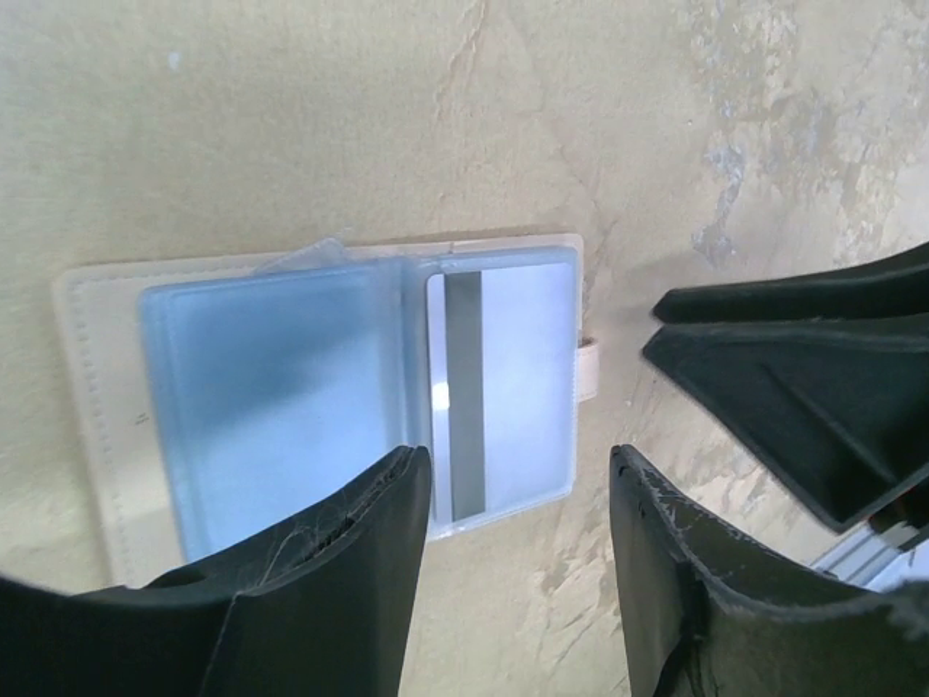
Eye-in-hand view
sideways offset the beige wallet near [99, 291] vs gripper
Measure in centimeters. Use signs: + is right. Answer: -9.6
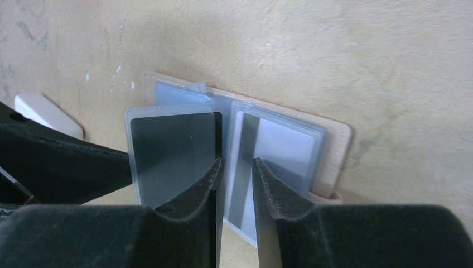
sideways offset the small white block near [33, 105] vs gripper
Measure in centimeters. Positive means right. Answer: -23.7
